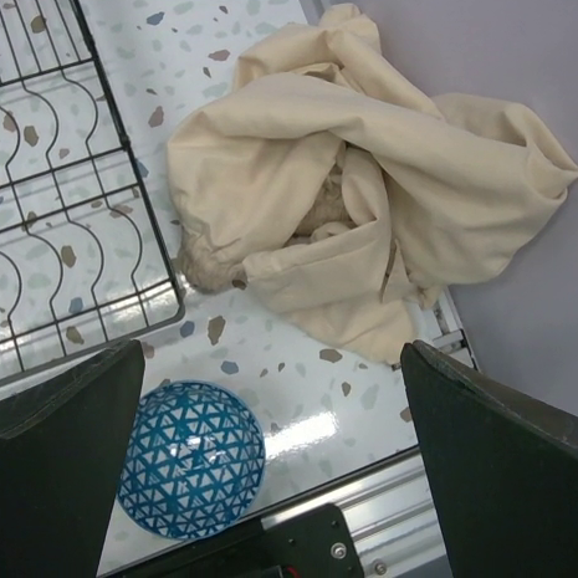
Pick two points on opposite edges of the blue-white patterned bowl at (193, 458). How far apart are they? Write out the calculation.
Real size ≈ 11.6 cm
Edge pixels: (176, 539), (214, 384)
Apparent size = √((214 − 176)² + (539 − 384)²) = 160 px
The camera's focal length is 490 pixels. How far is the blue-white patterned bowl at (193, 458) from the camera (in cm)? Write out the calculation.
Depth = focal length × real size / apparent size = 490 × 11.6 / 160 = 35.5 cm
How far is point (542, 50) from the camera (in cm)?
30.9
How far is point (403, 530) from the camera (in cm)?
43.2
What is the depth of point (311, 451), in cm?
43.7
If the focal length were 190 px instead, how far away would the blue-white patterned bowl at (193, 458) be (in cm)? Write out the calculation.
Depth = focal length × real size / apparent size = 190 × 11.6 / 160 = 13.8 cm
